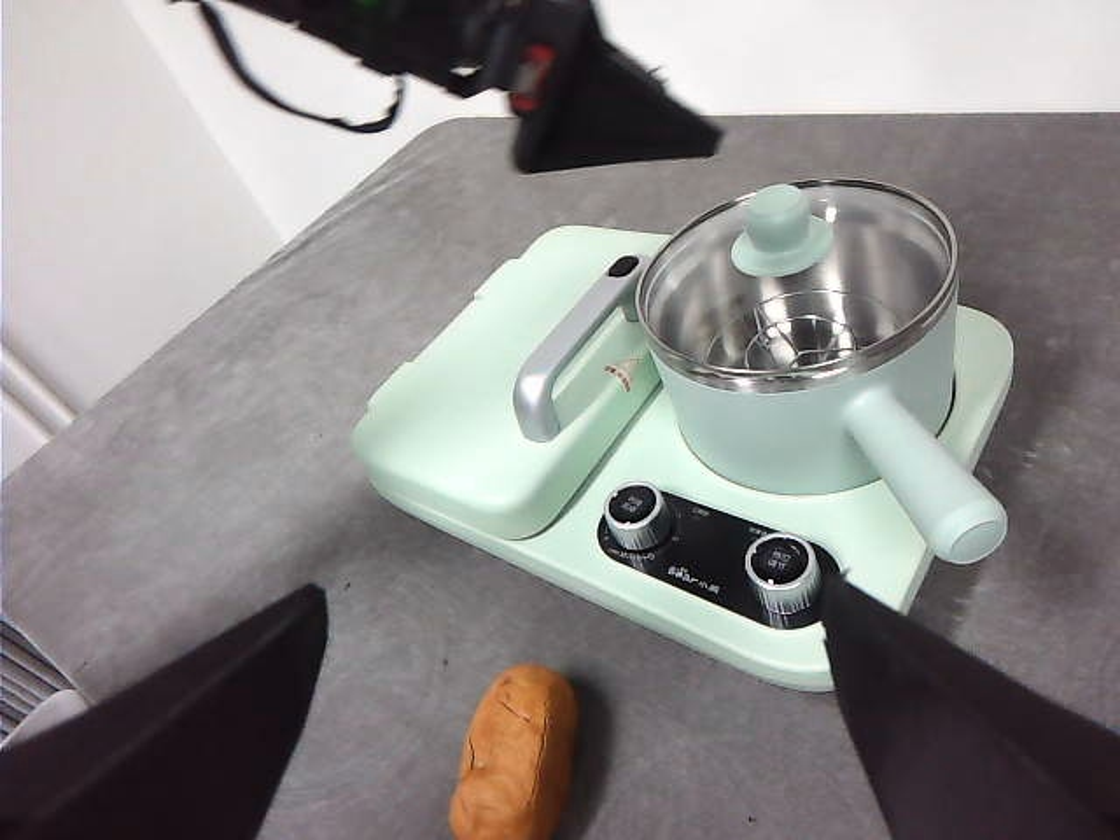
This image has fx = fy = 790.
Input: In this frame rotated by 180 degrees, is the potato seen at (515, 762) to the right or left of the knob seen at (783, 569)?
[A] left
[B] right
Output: B
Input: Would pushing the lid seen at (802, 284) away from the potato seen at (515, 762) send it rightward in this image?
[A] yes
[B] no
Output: A
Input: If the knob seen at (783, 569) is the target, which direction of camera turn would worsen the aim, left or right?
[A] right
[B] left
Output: B
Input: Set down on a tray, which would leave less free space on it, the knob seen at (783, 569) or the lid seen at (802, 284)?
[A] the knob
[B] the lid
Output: B
